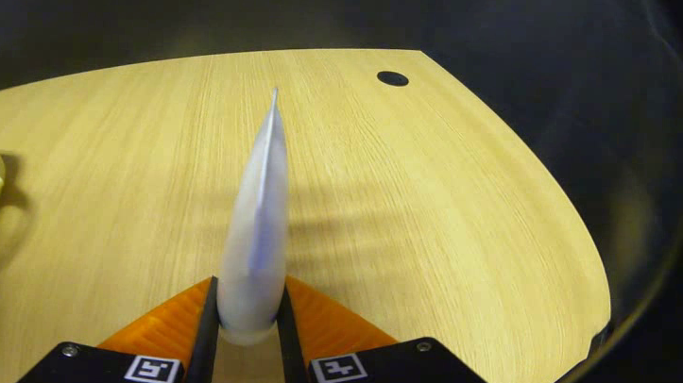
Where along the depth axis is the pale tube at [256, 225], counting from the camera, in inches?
Somewhere near 4 inches.
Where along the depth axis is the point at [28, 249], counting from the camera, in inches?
Somewhere near 7 inches.
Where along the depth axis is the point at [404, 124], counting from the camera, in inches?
Somewhere near 15 inches.
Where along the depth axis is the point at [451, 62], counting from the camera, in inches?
Somewhere near 23 inches.
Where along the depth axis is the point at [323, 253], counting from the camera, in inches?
Somewhere near 10 inches.
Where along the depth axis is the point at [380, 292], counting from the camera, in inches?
Somewhere near 9 inches.
